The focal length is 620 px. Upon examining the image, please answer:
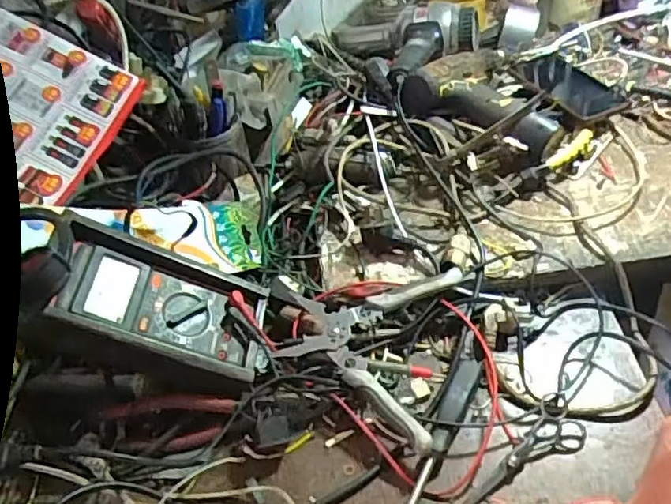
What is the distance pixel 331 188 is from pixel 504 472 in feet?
1.152

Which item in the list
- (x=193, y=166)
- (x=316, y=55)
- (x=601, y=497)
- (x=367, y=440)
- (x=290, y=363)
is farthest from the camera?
(x=316, y=55)

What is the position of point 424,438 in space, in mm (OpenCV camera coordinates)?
(72, 151, 505)

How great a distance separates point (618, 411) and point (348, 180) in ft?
1.189

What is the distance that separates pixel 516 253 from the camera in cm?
62.1

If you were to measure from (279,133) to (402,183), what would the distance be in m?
0.167

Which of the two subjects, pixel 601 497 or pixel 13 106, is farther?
pixel 13 106

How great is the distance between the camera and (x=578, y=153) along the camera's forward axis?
0.695 metres

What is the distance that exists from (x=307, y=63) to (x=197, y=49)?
17.8cm

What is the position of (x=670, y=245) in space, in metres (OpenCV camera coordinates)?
(0.339, -0.007, 0.628)

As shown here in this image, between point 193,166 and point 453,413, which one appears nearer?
point 453,413

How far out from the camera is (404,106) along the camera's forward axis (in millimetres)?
742

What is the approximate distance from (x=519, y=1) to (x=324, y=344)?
2.073ft

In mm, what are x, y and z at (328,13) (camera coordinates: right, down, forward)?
(-11, -384, 1004)

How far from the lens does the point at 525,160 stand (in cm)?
71.7

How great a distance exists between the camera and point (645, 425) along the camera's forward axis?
523 mm

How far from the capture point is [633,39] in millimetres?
914

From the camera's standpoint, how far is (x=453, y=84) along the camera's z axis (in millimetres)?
737

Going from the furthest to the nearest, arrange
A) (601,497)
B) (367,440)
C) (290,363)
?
1. (290,363)
2. (367,440)
3. (601,497)

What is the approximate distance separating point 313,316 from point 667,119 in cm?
50.7

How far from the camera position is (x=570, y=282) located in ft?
2.029

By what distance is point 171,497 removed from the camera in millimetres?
502

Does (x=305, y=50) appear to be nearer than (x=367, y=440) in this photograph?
No
